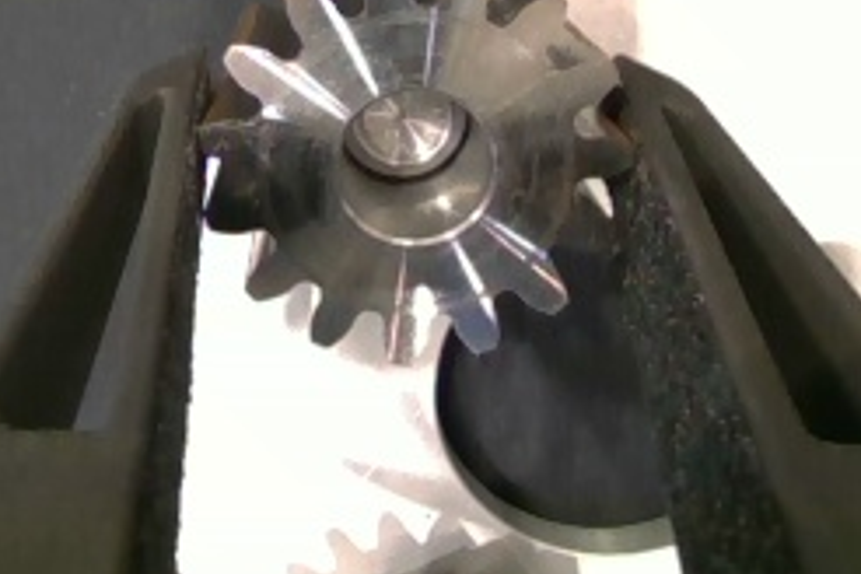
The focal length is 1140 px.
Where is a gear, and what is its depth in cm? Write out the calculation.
Pixel: (421, 145)
Endpoints: (225, 67), (573, 215)
Size in the image = √((573 − 225)² + (215 − 67)²) = 378 px
Physical size ≈ 3.7 cm
Distance = focal length × physical size ÷ size in the image = 1140 × 3.7 ÷ 378 = 11.2 cm
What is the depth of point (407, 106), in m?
0.111
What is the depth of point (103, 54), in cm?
16.2
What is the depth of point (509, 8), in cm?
11.2
